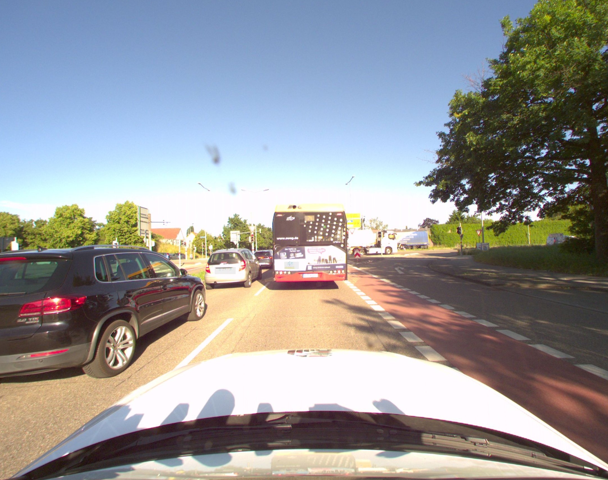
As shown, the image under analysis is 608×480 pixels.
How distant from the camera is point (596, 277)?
9552mm

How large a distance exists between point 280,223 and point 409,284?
18.7ft

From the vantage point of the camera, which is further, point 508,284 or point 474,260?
point 474,260

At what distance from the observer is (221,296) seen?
904cm

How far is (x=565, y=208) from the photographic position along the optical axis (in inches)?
615

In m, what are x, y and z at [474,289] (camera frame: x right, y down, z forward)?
(5.95, 1.70, 9.35)

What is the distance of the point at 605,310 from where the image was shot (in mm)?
6009

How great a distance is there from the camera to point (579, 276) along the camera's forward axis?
991cm

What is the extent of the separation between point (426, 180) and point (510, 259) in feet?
21.4

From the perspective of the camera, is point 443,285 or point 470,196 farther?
point 470,196

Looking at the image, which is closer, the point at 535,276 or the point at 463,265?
the point at 535,276

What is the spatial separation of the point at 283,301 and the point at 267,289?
230 cm

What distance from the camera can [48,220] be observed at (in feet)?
182

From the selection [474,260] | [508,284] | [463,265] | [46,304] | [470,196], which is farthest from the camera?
[474,260]

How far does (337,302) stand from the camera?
7.44 meters

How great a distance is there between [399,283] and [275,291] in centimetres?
517

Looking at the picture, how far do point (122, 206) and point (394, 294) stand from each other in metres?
64.3

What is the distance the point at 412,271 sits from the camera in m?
15.5

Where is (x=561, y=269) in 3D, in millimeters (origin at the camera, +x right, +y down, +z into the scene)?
(11308, 1295, 11776)

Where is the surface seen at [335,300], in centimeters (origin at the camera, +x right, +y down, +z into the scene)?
(91, 170, 770)

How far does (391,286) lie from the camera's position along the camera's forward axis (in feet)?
33.2

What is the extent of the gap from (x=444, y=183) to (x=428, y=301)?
7.24 metres

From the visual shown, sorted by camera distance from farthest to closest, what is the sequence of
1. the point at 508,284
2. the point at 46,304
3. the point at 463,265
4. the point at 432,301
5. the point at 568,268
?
the point at 463,265 → the point at 568,268 → the point at 508,284 → the point at 432,301 → the point at 46,304
